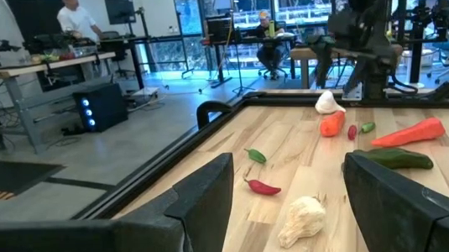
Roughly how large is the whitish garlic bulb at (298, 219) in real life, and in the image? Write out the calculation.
True size: about 5.4 cm
Endpoints: (282, 229), (323, 207)
Size in pixels = sqrt((323 - 282)^2 + (229 - 207)^2) = 47 px
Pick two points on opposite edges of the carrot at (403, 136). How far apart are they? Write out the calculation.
True size: about 12.6 cm
Endpoints: (379, 145), (441, 124)
Size in pixels = sqrt((441 - 379)^2 + (145 - 124)^2) = 65 px
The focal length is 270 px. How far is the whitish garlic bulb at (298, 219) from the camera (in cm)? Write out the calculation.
Distance = focal length * true size / size in pixels = 270 * 5.4 / 47 = 31.0 cm
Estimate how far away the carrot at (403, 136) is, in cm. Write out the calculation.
Distance = focal length * true size / size in pixels = 270 * 12.6 / 65 = 52.3 cm
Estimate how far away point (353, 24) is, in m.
0.460
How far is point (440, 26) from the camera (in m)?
1.737
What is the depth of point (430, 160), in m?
0.419
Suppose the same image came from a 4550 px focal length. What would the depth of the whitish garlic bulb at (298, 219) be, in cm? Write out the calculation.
Distance = focal length * true size / size in pixels = 4550 * 5.4 / 47 = 522.8 cm
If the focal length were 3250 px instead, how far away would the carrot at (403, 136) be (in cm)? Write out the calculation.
Distance = focal length * true size / size in pixels = 3250 * 12.6 / 65 = 630.0 cm
